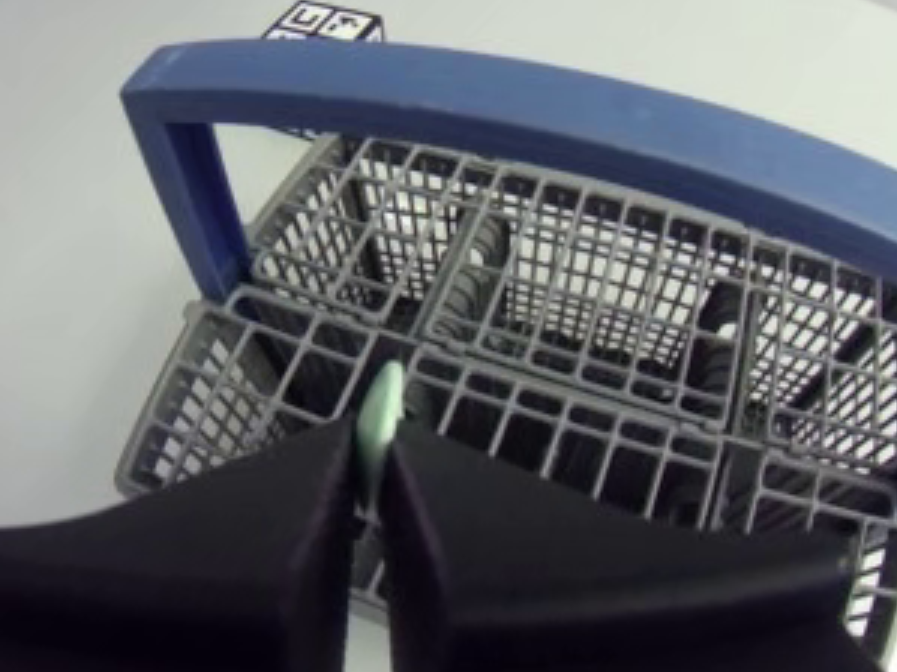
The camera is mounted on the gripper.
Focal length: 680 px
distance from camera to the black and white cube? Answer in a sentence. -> The distance from the camera to the black and white cube comes out to 38.9 centimeters.
